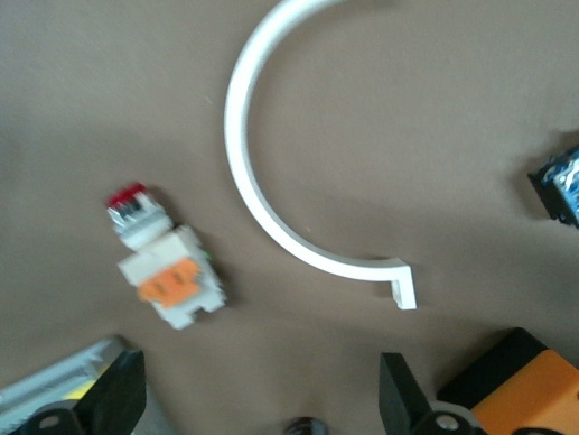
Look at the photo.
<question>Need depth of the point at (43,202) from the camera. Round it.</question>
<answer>~10 in.</answer>
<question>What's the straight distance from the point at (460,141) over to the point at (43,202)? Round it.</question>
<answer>~10 in.</answer>
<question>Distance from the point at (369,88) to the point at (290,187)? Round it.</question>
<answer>~3 in.</answer>
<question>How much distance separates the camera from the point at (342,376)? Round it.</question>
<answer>~11 in.</answer>
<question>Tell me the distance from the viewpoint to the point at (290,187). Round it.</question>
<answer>~10 in.</answer>
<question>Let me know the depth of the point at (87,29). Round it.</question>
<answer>~9 in.</answer>
